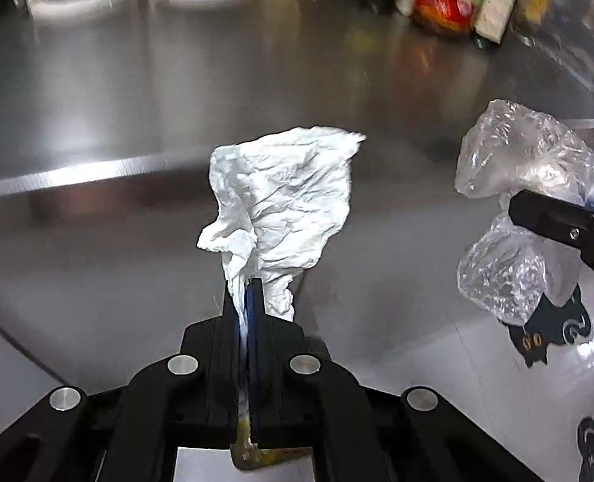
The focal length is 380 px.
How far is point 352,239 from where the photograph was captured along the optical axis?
1.276 ft

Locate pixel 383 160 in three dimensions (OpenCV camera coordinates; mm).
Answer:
(62, -55, 260)

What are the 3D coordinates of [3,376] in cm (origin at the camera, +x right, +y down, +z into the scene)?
(-33.7, 17.6, 32.8)

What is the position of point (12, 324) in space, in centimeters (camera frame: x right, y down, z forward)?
(-31.4, 10.6, 33.0)

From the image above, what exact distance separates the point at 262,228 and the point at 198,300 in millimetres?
283

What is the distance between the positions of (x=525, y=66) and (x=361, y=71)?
0.305 metres

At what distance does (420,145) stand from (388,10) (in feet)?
0.949

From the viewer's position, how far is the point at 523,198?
0.144 m

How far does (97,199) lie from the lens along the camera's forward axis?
0.198 metres

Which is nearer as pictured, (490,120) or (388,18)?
(490,120)

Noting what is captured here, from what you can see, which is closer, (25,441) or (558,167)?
(25,441)

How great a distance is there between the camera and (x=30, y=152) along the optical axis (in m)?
0.183

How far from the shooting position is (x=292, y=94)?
0.258 metres

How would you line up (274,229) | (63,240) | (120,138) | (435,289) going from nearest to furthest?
1. (274,229)
2. (120,138)
3. (63,240)
4. (435,289)

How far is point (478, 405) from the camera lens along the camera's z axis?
2.961 ft

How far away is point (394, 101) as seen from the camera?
27.6cm

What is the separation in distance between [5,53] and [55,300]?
10.28 inches

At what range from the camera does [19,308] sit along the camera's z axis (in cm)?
30.9

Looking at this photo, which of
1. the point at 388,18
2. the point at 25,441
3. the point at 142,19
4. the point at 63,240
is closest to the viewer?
the point at 25,441

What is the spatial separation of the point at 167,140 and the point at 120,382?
526 mm

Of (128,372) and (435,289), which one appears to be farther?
(435,289)

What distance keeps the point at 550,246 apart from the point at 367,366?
85.5cm

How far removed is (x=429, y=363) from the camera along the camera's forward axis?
3.160 feet
